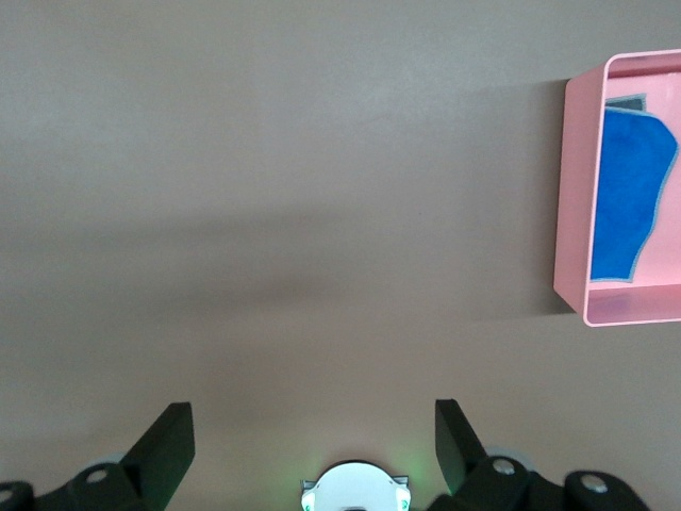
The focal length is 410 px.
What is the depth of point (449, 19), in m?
0.520
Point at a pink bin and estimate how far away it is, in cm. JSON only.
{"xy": [649, 298], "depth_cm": 57.4}
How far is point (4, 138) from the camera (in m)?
0.572
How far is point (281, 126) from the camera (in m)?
0.559
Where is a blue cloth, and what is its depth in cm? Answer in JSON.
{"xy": [640, 149], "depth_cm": 54.8}
